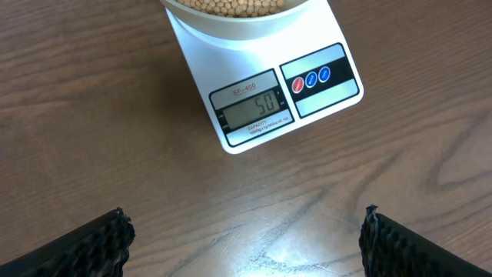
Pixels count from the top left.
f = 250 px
How far is the fingertip position from the scale @ x=277, y=80 (cm)? Tell me briefly.
=> Around 17.0 cm, I'd say.
